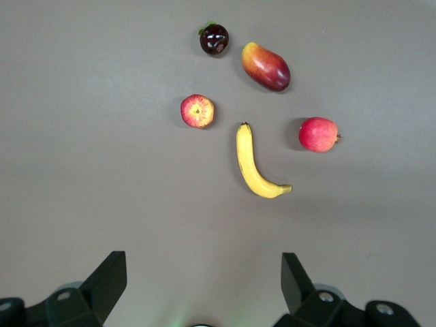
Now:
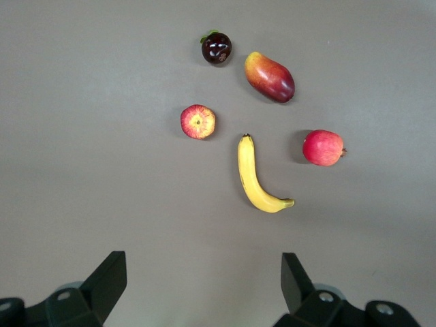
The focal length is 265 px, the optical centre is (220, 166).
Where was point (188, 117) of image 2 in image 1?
[187, 106]
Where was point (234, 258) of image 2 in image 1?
[234, 242]
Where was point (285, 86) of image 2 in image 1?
[281, 75]
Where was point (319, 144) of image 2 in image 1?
[314, 130]
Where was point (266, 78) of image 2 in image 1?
[262, 68]
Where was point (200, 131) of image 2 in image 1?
[200, 120]
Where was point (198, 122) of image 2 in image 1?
[197, 111]
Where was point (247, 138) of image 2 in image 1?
[245, 126]
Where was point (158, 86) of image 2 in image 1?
[158, 77]
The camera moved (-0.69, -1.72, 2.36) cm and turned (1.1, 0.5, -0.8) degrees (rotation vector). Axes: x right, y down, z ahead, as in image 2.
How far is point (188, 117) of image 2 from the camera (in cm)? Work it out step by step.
Match in image 1: (187, 106)
Lens distortion: small
Corrected for the turn = (187, 106) rotated by (-1.1, -0.5, 0.8) degrees = (186, 111)
Parallax in y = 111 - 117 = -6 px, too small to triangulate
Depth ~ 52.8 cm
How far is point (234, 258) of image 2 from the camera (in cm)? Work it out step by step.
Match in image 1: (234, 242)
Lens distortion: small
Corrected for the turn = (234, 242) rotated by (-1.1, -0.5, 0.8) degrees = (231, 248)
Parallax in y = 248 - 258 = -10 px
Pixels from centre = 248 - 166 = 82 px
Depth = (focal length * move down - pixels from centre * move ahead) / parallax = (265 * (-1.72) - 82 * 2.36) / (-10) = (-455.8 - 193.52) / (-10) = -649.32 / (-10) = 64.9 cm
